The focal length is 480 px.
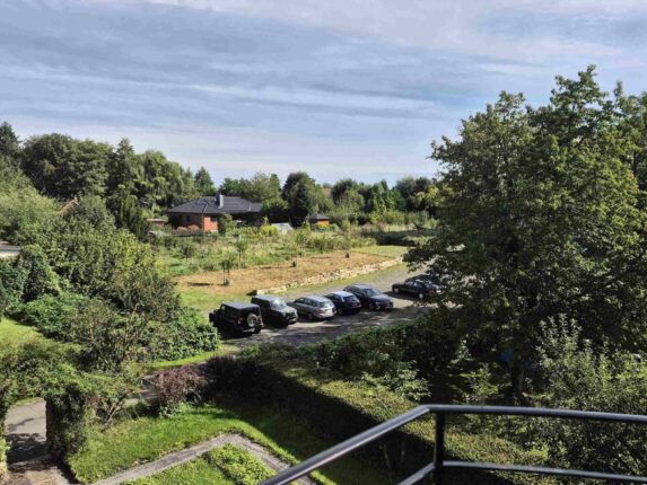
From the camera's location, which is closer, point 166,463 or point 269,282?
point 166,463

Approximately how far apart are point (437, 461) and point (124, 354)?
475 inches

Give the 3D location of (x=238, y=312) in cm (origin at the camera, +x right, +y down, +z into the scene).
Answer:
(-347, 291, 1986)

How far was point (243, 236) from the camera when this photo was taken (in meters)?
40.1

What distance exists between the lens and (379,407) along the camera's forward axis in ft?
35.7

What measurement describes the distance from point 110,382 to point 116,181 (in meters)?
57.3

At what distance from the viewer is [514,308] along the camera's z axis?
12.9m

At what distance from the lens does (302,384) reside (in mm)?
12603

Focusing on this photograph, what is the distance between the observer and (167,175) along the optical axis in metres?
70.3

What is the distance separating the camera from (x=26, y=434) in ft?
40.0

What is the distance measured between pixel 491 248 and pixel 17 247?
29617 millimetres

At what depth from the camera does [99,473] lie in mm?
10300

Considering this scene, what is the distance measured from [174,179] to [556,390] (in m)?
69.1

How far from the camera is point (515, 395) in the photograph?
1382 centimetres

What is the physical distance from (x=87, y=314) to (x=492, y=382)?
11989mm

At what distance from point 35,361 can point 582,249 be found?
46.9ft

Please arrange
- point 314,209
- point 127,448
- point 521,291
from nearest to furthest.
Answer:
point 127,448
point 521,291
point 314,209

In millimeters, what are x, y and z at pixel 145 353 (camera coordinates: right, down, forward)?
(-4769, 2985, 13058)

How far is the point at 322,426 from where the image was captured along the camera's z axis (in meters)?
11.9

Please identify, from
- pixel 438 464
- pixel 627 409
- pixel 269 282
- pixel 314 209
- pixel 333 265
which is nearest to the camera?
pixel 438 464

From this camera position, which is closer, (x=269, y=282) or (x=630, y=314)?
(x=630, y=314)

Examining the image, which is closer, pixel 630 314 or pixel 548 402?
pixel 548 402

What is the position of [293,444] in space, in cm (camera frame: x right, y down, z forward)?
(-73, 490, 1156)
